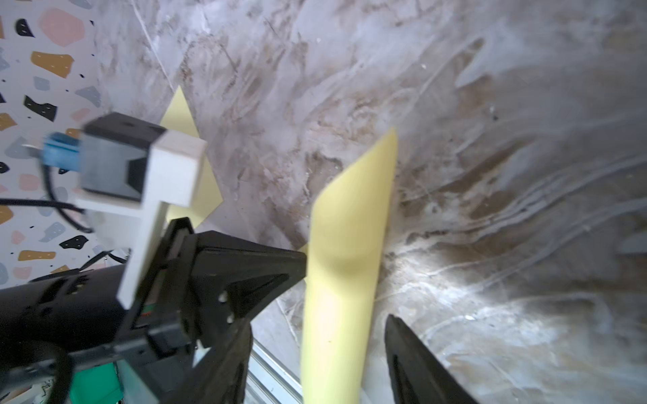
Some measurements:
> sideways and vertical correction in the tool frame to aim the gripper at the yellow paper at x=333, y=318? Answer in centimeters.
right: 0.8, down: 3.1
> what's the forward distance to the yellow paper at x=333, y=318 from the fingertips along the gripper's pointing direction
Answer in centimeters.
2.9
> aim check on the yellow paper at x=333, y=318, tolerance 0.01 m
no
